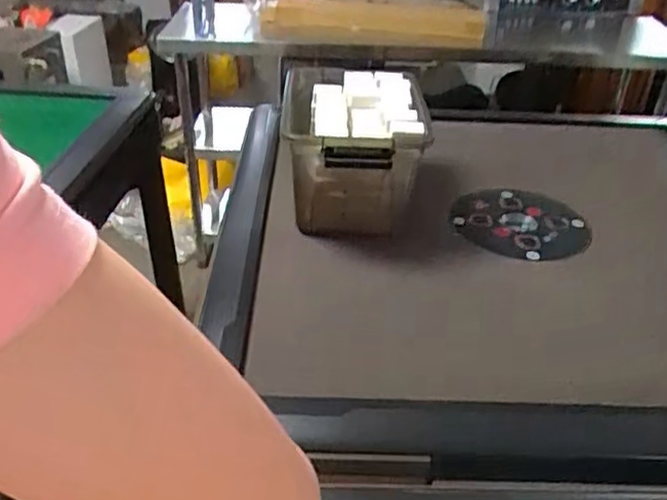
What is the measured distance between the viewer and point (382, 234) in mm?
1025

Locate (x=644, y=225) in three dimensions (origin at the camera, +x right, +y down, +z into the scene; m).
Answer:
(0.472, -0.037, 1.017)

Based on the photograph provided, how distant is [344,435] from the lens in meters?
0.717

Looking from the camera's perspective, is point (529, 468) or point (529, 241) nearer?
point (529, 468)

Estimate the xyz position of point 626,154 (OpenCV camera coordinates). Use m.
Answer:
(0.594, -0.194, 1.360)

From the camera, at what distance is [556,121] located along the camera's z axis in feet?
4.569

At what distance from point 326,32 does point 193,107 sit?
19.42 inches

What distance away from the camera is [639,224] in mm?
1025

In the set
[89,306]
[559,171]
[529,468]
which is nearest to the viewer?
[89,306]

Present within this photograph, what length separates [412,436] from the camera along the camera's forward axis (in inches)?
28.29

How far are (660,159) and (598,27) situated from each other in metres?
0.910

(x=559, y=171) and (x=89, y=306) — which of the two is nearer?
(x=89, y=306)

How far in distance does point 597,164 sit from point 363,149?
657 millimetres

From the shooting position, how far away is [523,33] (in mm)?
2108

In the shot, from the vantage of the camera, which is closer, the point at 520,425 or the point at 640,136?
the point at 520,425

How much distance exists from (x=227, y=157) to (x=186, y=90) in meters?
0.268

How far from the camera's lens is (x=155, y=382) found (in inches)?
8.14

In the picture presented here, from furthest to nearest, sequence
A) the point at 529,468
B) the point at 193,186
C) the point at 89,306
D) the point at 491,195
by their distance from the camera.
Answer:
the point at 193,186 → the point at 491,195 → the point at 529,468 → the point at 89,306

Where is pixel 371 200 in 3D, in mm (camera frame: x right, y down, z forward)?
(55, -73, 980)

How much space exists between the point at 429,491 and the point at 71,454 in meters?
0.543

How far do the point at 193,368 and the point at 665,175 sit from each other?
1.371m

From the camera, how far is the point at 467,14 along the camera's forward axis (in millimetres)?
2009

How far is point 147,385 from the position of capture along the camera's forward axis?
0.670 feet
